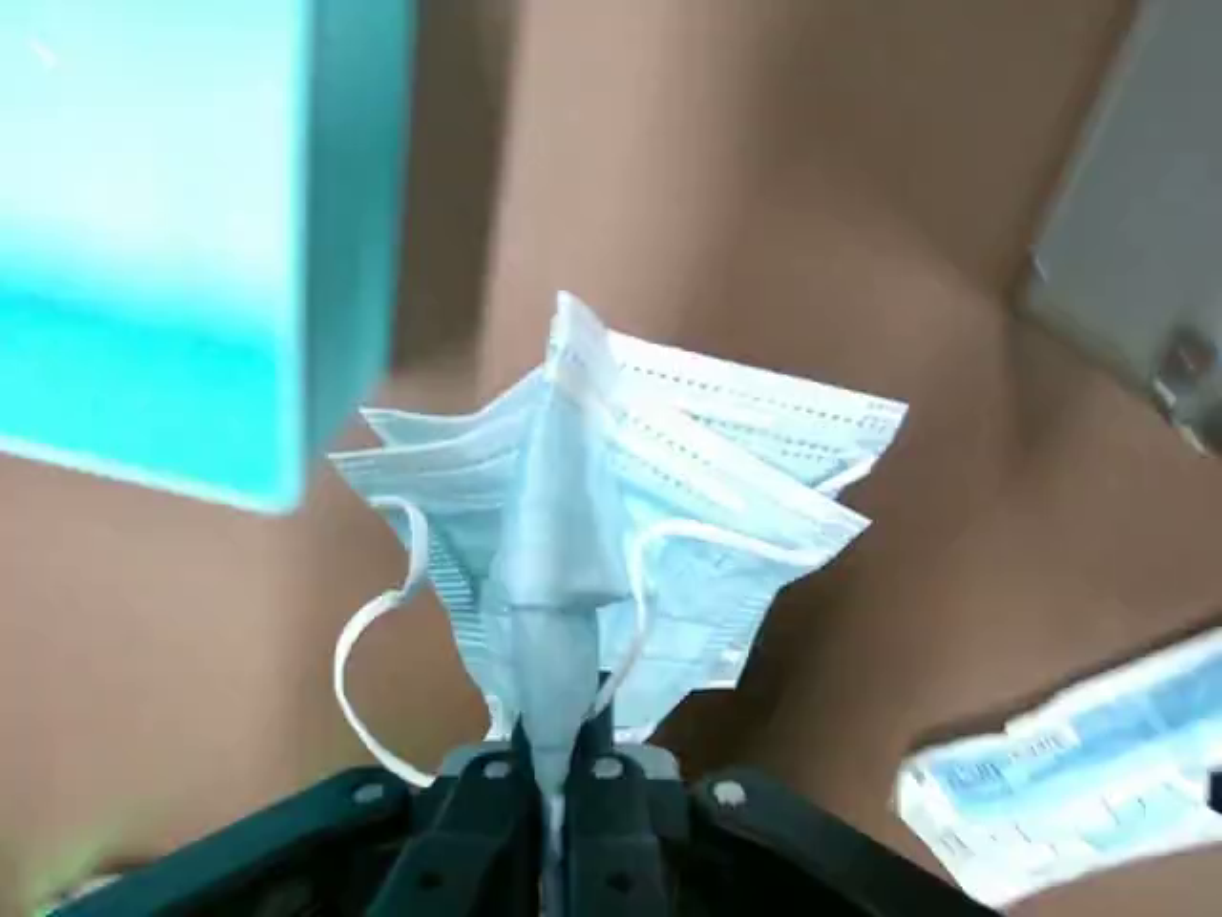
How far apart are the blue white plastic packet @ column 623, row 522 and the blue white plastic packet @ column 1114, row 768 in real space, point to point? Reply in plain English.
Around 38.0 cm.
